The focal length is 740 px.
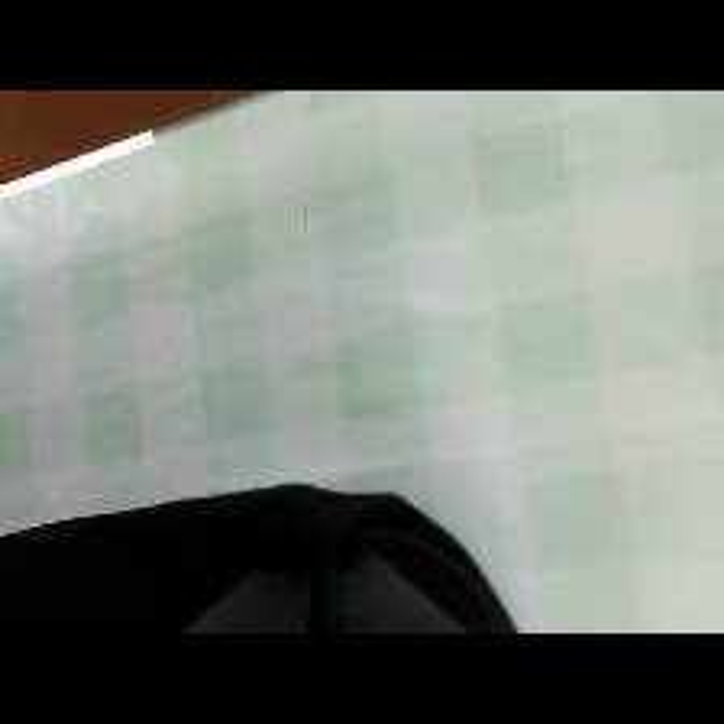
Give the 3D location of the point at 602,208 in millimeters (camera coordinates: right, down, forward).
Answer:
(121, -81, 311)

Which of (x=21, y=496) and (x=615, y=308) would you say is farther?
(x=21, y=496)

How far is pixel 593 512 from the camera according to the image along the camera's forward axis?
0.305 meters

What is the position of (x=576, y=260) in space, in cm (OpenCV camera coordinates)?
(11.1, -6.0, 31.4)

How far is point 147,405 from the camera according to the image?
15.56 inches

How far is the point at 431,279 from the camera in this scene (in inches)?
13.32

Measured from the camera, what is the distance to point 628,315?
30.5 centimetres

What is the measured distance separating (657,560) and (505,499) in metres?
0.063

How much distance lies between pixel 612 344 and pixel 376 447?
11.1 centimetres

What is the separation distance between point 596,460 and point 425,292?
0.343ft

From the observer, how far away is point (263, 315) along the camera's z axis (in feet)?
1.216

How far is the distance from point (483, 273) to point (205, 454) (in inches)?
6.44

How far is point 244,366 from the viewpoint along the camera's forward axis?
37.4 centimetres

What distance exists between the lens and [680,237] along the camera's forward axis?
298 mm

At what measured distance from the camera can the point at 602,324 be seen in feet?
1.013

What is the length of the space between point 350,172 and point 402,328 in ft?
0.263

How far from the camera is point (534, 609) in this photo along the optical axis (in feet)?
1.021

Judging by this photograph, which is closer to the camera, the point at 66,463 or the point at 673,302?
the point at 673,302

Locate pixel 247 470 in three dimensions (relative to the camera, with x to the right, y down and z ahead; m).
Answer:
(-0.033, 0.034, 0.371)

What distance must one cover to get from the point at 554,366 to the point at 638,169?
0.087 m

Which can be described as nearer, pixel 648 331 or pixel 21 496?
pixel 648 331
